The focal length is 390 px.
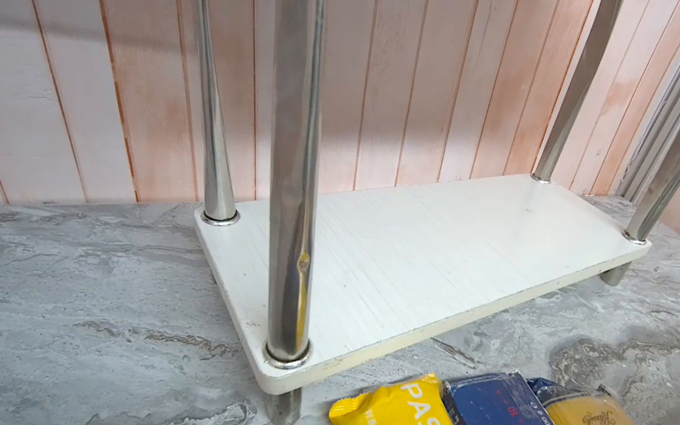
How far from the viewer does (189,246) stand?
0.44 m

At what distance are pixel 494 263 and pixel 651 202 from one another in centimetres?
23.9

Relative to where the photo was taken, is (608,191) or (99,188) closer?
(99,188)

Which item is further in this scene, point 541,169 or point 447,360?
point 541,169

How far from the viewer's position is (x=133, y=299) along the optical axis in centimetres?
36.9

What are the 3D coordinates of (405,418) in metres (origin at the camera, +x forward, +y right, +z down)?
(0.252, 0.045, 0.133)

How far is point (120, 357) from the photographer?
0.32 m

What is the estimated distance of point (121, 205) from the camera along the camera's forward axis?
1.609ft

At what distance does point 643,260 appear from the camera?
0.54m

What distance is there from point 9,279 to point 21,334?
69 mm

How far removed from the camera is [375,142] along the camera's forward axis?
597 mm

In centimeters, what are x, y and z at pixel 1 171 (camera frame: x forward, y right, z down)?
(49.0, -34.6, -3.4)

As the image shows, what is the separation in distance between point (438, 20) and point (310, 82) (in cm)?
44.2

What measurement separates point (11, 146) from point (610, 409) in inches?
24.71

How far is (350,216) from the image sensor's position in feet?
1.33

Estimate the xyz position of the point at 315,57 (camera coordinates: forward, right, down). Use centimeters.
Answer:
(16.7, -0.7, -5.5)

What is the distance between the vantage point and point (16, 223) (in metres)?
0.44

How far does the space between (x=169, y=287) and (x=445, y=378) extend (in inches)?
10.33

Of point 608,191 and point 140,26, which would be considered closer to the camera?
point 140,26

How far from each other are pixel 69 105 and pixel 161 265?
19.3cm

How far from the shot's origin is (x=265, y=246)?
0.34 meters

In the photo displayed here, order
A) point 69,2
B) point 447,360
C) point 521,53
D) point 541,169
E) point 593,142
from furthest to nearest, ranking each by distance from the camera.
point 593,142, point 521,53, point 541,169, point 69,2, point 447,360

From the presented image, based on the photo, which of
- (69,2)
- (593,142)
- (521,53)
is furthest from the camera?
(593,142)
